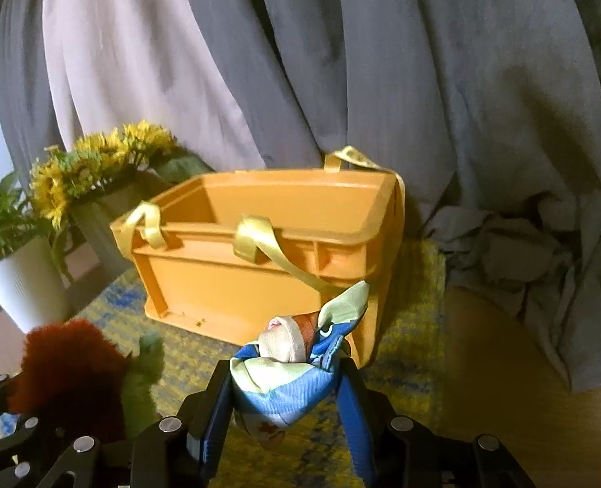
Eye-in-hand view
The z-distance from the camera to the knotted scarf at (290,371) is 10 cm.
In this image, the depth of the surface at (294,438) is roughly 21 cm.
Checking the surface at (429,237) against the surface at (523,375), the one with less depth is the surface at (523,375).
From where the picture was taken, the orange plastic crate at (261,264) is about 23 cm away.
